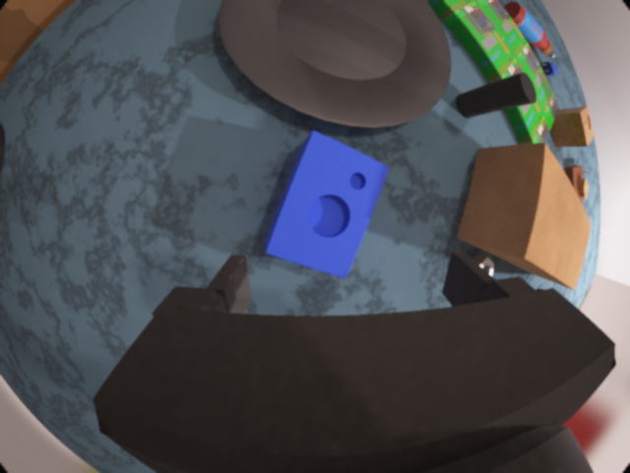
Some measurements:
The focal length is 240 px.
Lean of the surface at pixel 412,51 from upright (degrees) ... 70
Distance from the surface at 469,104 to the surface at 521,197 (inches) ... 4
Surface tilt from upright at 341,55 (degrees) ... 90
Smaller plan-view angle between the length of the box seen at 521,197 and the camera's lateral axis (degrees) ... 18
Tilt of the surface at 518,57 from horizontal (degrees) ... 0
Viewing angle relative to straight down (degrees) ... 16
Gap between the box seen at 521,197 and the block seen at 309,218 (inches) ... 5
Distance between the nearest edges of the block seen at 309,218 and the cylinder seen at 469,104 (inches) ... 5
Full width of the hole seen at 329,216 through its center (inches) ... 1
